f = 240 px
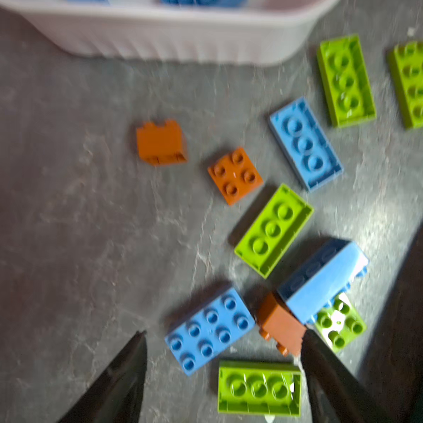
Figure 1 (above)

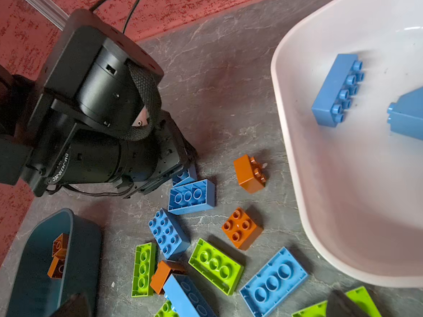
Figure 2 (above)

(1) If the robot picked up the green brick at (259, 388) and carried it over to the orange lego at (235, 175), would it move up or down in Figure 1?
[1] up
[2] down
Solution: 1
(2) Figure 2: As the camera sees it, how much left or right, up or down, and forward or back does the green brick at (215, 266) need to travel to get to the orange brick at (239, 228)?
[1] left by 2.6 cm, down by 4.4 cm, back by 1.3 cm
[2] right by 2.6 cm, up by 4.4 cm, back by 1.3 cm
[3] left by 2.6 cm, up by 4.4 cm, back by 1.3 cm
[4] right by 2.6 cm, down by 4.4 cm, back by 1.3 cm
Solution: 2
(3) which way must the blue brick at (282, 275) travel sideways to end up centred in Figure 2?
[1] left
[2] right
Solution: 1
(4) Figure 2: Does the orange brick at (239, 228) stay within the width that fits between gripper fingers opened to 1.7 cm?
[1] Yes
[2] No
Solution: 2
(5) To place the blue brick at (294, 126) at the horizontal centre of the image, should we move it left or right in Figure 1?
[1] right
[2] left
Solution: 2
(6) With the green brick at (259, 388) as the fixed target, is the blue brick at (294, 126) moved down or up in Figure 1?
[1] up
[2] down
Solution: 2
